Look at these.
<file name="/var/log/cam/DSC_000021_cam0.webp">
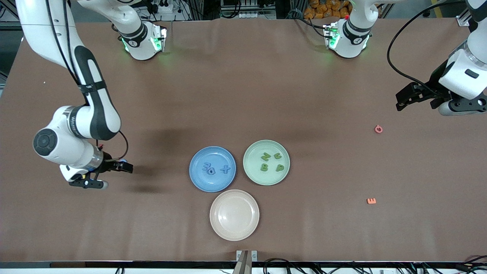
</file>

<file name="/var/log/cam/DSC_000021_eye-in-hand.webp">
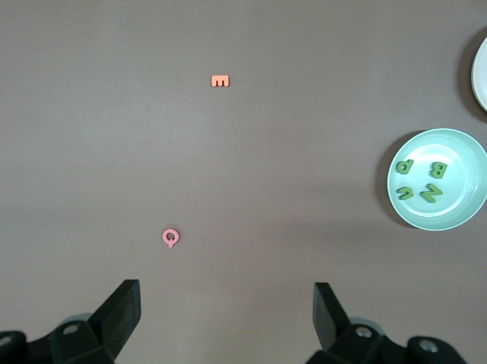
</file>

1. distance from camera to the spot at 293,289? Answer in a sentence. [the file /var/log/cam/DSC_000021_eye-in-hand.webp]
The spot at 293,289 sits about 61.8cm away.
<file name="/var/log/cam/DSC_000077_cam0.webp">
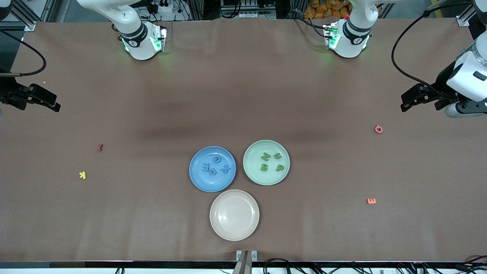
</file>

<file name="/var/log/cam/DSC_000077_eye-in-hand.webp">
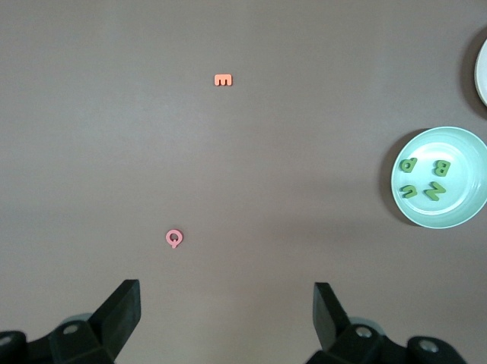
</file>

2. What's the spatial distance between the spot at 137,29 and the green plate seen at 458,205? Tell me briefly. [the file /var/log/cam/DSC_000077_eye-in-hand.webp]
Somewhere around 71.6cm.
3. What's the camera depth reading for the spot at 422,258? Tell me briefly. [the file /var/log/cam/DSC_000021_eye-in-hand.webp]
Depth: 60.6cm.
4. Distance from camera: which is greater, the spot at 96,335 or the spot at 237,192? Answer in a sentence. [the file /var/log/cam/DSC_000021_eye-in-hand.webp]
The spot at 237,192, it's more distant.
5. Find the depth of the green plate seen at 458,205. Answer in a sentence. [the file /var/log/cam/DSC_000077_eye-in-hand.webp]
The depth is 58.7cm.
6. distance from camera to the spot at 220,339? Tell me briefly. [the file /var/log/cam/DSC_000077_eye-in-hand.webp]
Looks like 63.3cm.
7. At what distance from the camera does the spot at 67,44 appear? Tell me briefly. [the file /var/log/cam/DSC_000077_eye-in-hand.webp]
Estimated at 55.9cm.
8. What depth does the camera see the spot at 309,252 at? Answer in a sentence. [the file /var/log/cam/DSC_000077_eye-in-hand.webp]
It's 60.8cm away.
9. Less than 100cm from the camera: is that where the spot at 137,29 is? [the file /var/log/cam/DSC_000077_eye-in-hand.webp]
Yes
